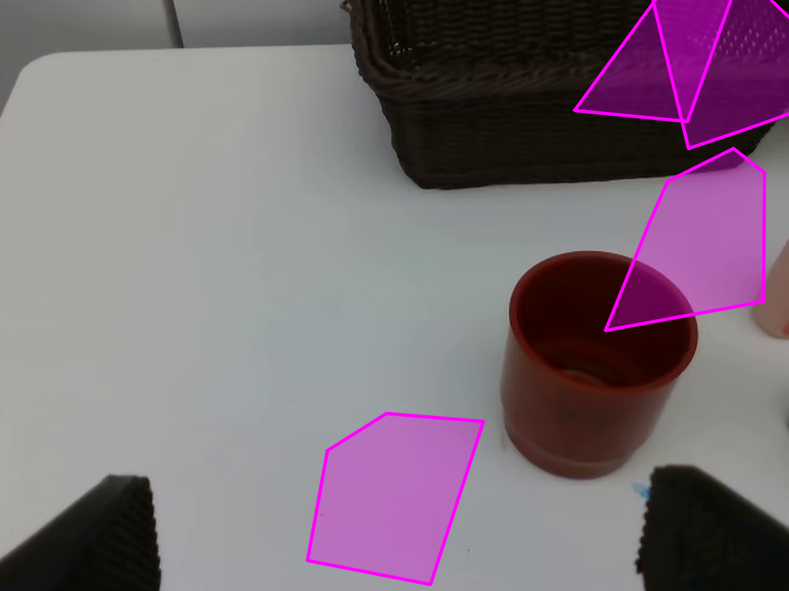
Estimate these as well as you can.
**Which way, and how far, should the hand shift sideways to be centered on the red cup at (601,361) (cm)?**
12.2 cm to the right.

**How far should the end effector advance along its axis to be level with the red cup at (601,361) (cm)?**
29.0 cm.

